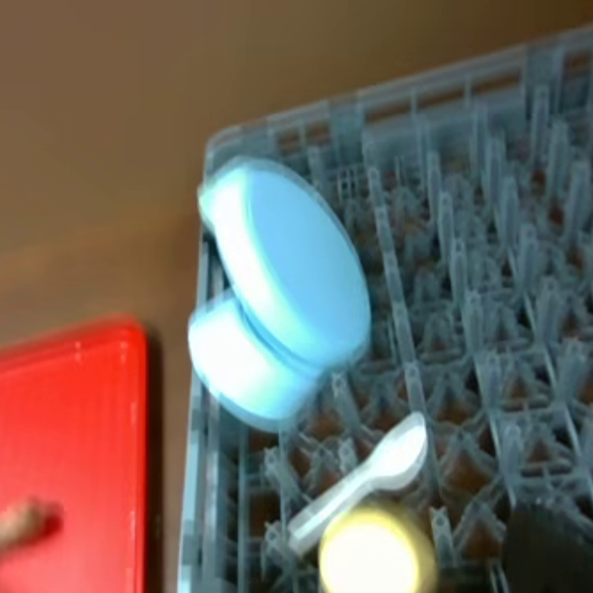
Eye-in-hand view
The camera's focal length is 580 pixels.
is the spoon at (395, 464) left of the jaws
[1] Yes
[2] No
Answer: [2] No
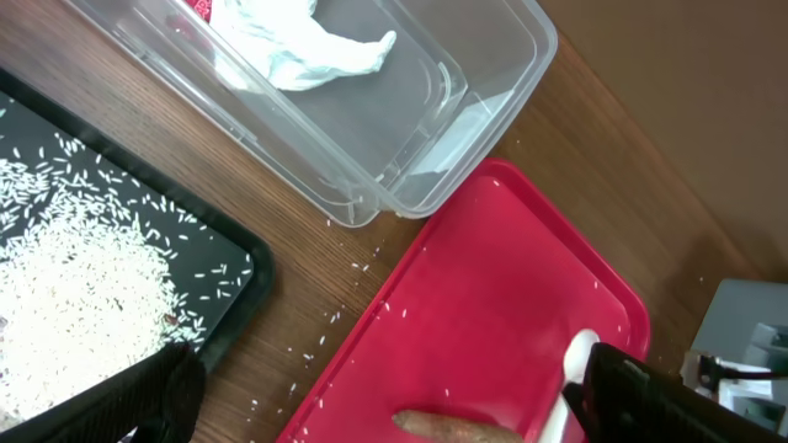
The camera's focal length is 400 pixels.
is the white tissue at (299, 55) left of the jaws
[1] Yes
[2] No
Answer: [1] Yes
